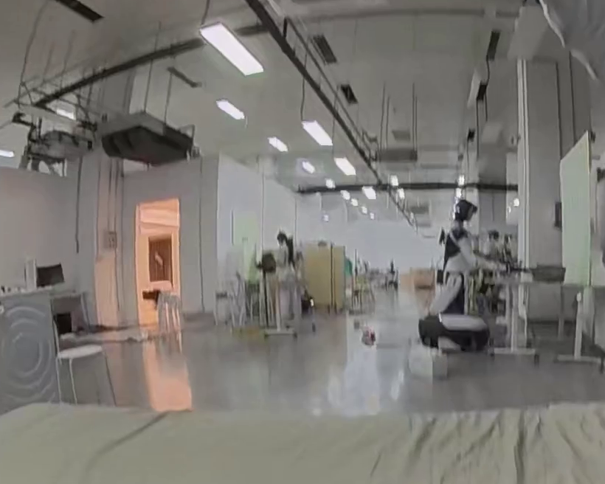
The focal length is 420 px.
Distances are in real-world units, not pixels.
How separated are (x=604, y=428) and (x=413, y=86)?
7662 millimetres

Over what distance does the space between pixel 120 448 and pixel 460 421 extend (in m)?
0.764

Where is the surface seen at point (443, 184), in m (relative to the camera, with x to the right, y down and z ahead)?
(2.326, -1.045, 6.894)

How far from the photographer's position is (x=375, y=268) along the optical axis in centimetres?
705.4

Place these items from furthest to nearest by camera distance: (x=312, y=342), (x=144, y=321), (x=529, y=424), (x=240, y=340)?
1. (x=144, y=321)
2. (x=240, y=340)
3. (x=312, y=342)
4. (x=529, y=424)

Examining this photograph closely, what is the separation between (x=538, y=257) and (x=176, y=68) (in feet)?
21.804

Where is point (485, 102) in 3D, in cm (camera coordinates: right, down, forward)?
(293.9, -256.8, 666.3)

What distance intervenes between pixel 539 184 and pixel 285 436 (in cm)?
560.1

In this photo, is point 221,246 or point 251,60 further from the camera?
point 221,246

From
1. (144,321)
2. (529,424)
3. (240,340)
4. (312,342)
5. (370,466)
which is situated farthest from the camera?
(144,321)

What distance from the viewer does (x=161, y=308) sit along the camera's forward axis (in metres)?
6.685

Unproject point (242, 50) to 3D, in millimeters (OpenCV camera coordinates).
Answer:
(-828, -2246, 4779)

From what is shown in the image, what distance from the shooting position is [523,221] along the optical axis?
17.260ft

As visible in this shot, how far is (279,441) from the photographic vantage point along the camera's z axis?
2.637ft

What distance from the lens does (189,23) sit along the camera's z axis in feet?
17.445

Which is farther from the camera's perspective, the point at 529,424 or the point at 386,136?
the point at 386,136

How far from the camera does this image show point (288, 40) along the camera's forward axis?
214.94 inches

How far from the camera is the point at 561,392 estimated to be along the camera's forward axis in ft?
7.366

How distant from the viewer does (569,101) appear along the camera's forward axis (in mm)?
5211

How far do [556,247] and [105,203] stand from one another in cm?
766.7

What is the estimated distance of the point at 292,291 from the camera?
660.7 centimetres

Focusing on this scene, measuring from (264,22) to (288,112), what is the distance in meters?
3.419
